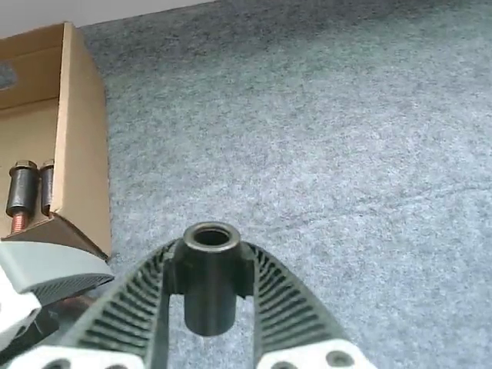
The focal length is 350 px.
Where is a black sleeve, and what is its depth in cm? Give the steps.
Pixel: (209, 284)
Edge pixels: (211, 222), (214, 335)
Size in pixels = √((214 - 211)² + (335 - 222)²) = 113 px
Actual size ≈ 3.8 cm
Distance from the camera = focal length · actual size / size in pixels = 350 · 3.8 / 113 = 11.8 cm
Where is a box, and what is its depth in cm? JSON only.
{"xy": [73, 138], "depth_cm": 22.1}
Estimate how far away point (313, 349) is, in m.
0.08
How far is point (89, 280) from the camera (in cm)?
18.5
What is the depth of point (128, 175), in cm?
27.2
